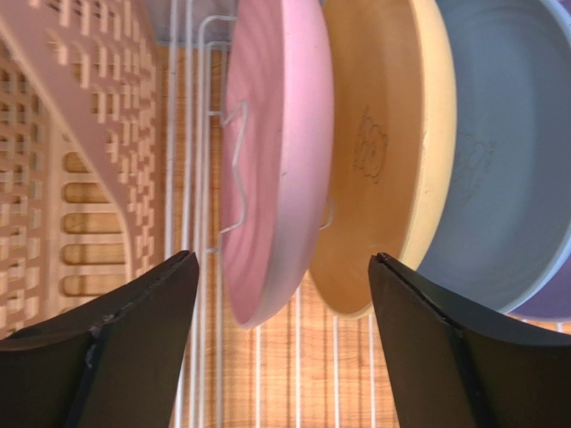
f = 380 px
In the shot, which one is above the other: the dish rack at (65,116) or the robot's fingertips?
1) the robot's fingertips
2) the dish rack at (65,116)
2
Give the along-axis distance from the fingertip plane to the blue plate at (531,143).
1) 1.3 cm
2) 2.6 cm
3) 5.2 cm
3
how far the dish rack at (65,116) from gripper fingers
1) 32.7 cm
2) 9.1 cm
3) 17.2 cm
2
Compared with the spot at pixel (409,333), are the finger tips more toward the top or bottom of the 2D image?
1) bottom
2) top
2
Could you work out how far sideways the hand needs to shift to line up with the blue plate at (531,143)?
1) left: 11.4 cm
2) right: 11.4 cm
2
